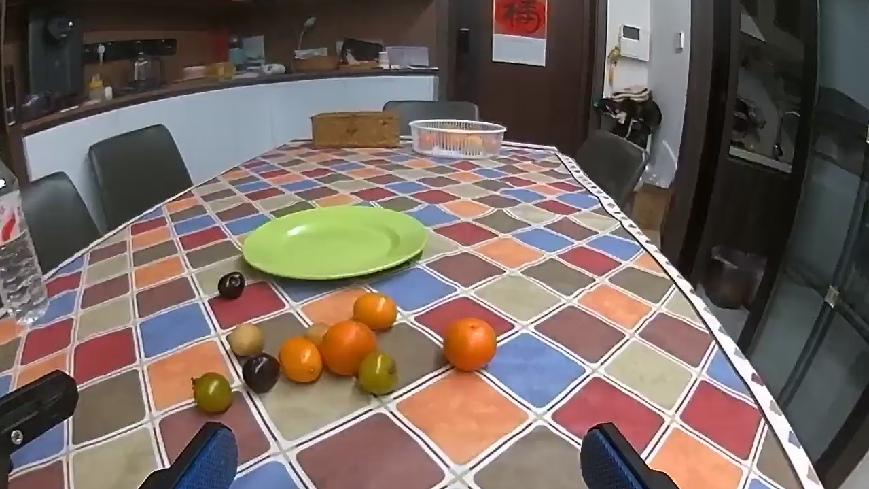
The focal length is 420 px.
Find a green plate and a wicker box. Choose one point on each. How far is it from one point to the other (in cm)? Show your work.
Green plate: at (333, 241), depth ≈ 51.3 cm
Wicker box: at (348, 127), depth ≈ 112.0 cm
Offset across the image ≈ 42.7 cm
Depth offset = 112.0 − 51.3 = 60.7 cm
Straight-line distance = √(offset across the image² + depth offset²) = √(42.7² + 60.7²) = 74.2 cm
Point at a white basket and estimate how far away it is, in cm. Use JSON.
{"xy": [465, 139], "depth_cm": 99.6}
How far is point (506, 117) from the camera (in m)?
2.402
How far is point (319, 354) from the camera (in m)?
0.291
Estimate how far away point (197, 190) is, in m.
0.799
